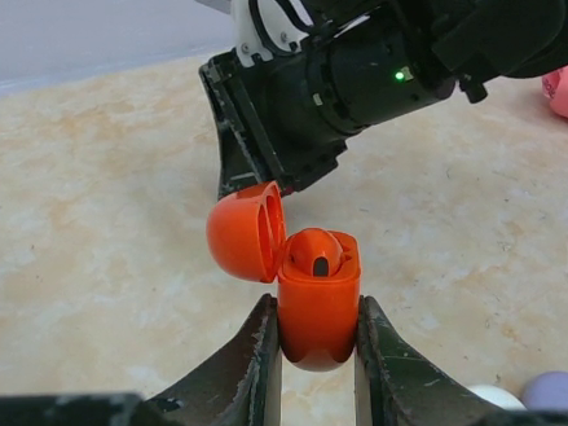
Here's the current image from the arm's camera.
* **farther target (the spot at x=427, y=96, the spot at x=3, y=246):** The spot at x=3, y=246
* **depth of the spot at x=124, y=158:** 47 centimetres
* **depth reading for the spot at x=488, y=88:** 61 centimetres
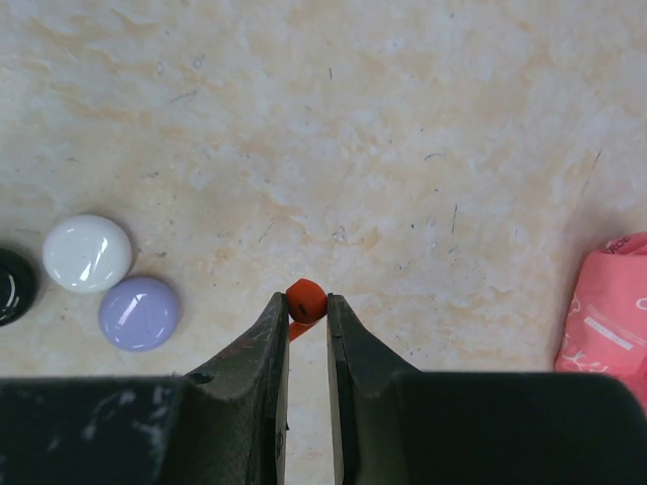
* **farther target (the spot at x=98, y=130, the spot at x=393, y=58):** The spot at x=393, y=58
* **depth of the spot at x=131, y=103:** 25 centimetres
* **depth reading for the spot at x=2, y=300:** 23 centimetres
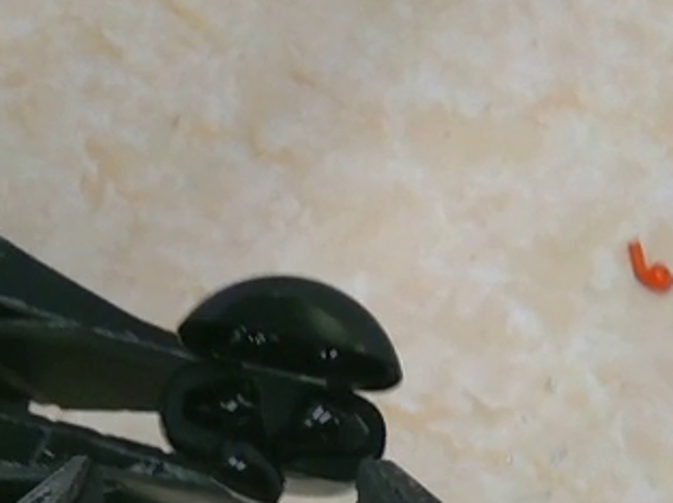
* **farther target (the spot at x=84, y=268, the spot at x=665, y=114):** The spot at x=665, y=114
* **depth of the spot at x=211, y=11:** 56 centimetres
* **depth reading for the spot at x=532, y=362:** 45 centimetres
